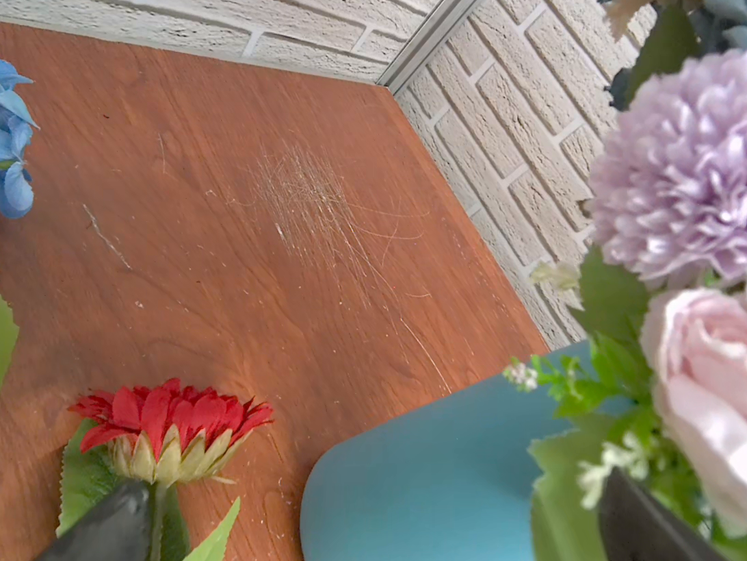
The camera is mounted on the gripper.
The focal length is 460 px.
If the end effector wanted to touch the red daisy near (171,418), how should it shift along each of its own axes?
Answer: 3.7 in left, 3.2 in down and 3.8 in forward
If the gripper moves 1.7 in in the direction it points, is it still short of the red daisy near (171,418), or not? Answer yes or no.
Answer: yes
